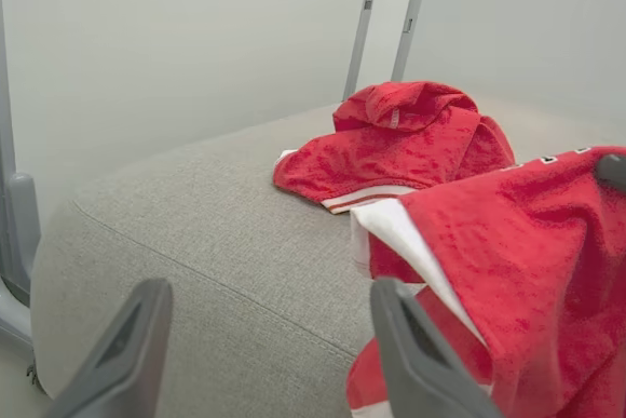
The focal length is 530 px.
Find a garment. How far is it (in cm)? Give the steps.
Location: (414, 139)
Edges: (274, 172), (481, 114)
Size in pixels = √((481 - 274)² + (172 - 114)²) = 215 px
Actual size ≈ 18.6 cm
Distance = focal length × actual size / size in pixels = 530 × 18.6 / 215 = 45.9 cm
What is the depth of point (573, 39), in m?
1.220
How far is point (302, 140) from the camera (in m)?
0.639
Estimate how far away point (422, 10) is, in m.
1.400
